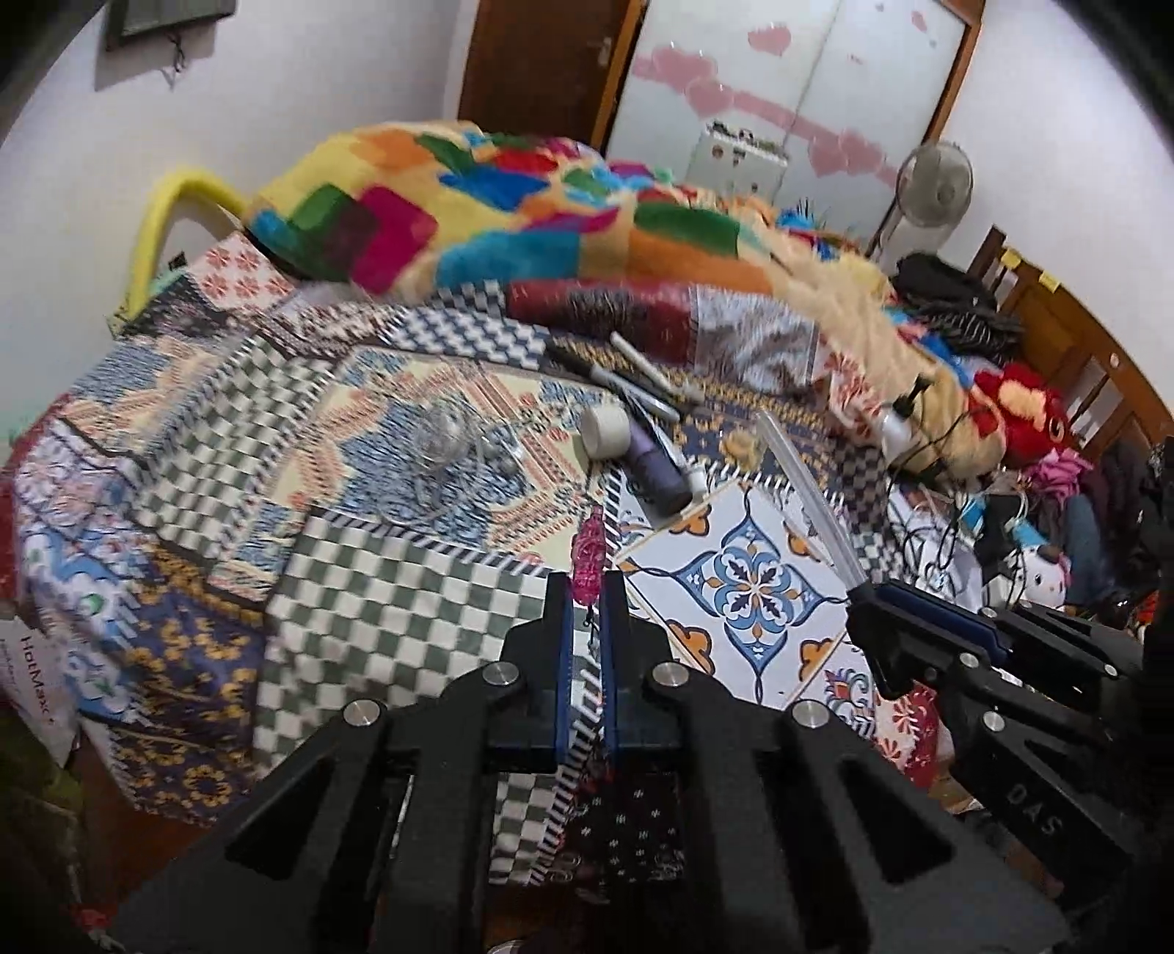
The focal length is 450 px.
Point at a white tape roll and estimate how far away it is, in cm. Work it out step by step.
Pixel: (606, 431)
Opposite edges: (596, 404), (616, 459)
Size in pixels = sqrt((616 - 596)^2 + (459 - 404)^2) = 59 px
Physical size ≈ 4.1 cm
Distance = focal length * physical size / size in pixels = 450 * 4.1 / 59 = 31.3 cm
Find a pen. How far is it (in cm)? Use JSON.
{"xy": [827, 515], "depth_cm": 15.5}
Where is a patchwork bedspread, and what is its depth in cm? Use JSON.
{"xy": [382, 610], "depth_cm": 22.8}
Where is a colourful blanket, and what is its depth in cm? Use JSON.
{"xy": [514, 206], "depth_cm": 57.4}
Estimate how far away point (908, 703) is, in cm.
30.0
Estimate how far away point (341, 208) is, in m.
0.498
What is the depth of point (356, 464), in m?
0.286
